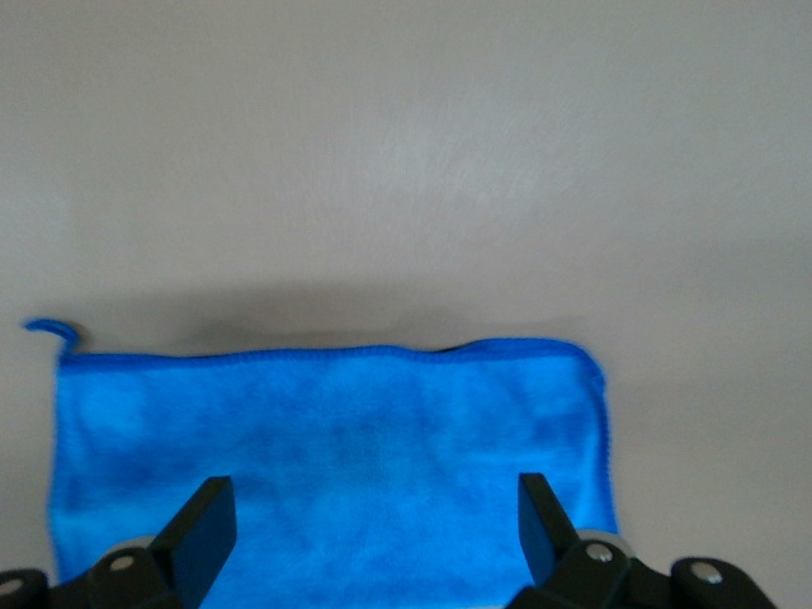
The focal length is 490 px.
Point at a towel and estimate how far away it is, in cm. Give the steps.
Location: (376, 459)
Edges: (53, 461), (609, 482)
Apparent span = √((609 − 53)² + (482 − 461)²) = 556 px
Physical span ≈ 28.1 cm
Depth = focal length × physical span ÷ apparent span = 490 × 28.1 ÷ 556 = 24.8 cm
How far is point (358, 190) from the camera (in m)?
0.235
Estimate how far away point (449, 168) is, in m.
0.235
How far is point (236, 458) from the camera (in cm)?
24.7
